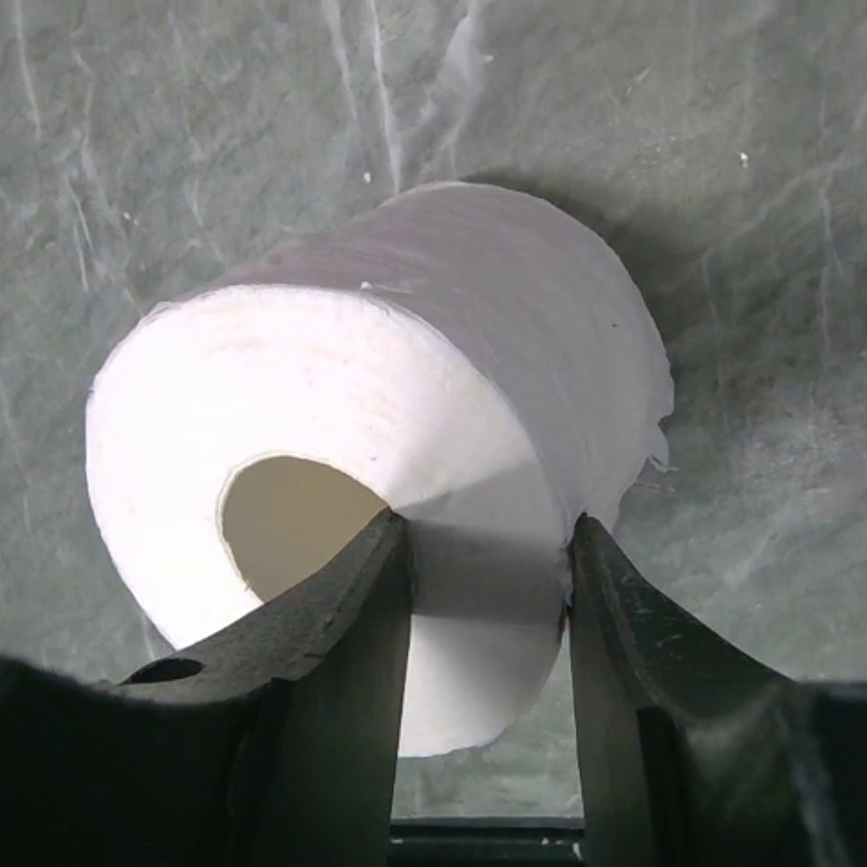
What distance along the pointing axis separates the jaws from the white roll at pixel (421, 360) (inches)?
0.2

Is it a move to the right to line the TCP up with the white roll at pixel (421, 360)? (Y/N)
N

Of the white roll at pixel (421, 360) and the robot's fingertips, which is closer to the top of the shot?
the white roll at pixel (421, 360)

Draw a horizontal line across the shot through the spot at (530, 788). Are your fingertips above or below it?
above

